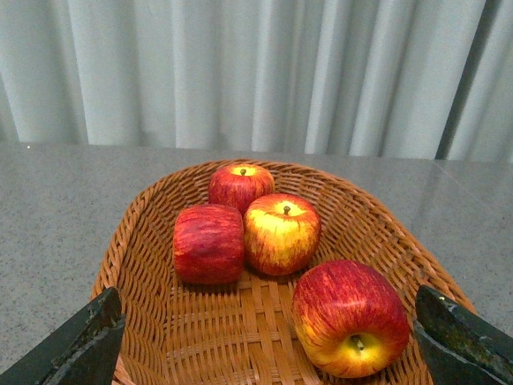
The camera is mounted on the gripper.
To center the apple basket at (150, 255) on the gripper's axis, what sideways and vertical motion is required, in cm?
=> left: 7.8 cm and down: 11.4 cm
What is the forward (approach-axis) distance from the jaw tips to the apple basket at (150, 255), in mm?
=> 172 mm
